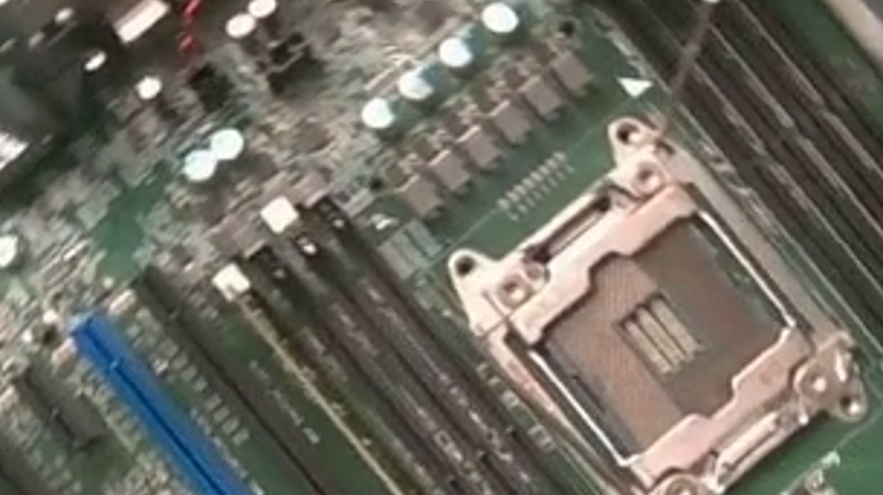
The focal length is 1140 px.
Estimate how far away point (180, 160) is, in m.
0.308
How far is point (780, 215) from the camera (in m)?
0.306
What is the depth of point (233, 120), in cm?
30.8
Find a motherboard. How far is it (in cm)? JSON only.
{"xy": [499, 308], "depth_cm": 30.2}
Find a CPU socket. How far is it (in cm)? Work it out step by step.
Position in the image: (647, 319)
Edge pixels: (558, 215), (762, 455)
Size in the image = √((762 − 558)² + (455 − 215)²) = 315 px
True size ≈ 8.4 cm
Distance from the camera = focal length × true size / size in the image = 1140 × 8.4 / 315 = 30.4 cm
